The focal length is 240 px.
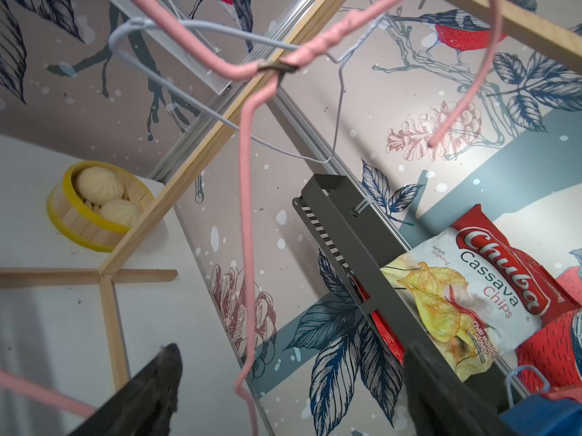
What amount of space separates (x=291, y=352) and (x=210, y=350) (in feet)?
0.58

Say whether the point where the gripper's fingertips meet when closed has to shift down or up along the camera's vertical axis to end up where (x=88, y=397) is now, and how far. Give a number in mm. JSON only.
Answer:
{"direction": "down", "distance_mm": 166}

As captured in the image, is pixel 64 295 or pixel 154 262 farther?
pixel 154 262

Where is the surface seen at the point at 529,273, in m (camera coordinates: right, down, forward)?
(0.344, 0.075, 0.351)

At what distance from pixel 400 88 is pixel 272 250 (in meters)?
0.44

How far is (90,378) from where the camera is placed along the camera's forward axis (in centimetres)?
33.0

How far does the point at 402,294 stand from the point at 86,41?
0.69 metres

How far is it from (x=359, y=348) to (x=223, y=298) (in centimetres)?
34.4

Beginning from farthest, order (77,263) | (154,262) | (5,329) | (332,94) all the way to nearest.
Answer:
1. (332,94)
2. (154,262)
3. (77,263)
4. (5,329)

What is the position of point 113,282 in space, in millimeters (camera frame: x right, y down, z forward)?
(-310, 105, 428)

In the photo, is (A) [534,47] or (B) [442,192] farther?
(B) [442,192]

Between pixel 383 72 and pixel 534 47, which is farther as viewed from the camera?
pixel 383 72

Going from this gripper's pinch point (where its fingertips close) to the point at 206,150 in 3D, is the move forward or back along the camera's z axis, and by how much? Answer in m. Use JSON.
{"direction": "forward", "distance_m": 0.246}

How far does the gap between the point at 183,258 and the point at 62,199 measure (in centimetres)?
25.6

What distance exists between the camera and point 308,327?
0.55 meters

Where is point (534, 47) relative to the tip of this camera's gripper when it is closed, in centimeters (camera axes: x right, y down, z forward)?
(19.4, -17.7, 9.7)

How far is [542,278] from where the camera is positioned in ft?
1.17

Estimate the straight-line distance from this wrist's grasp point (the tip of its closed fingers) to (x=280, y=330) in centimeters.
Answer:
51.5

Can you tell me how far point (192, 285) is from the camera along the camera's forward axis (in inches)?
22.63

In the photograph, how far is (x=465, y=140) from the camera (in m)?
0.46

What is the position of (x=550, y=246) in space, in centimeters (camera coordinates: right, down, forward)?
(41.3, 4.2, 38.8)

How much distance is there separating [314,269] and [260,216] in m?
0.19

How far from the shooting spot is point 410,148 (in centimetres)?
49.8

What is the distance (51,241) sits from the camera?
1.294 feet

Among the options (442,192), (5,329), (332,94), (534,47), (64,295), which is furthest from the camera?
(332,94)

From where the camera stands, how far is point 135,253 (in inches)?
19.82

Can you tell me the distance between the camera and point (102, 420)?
0.06 meters
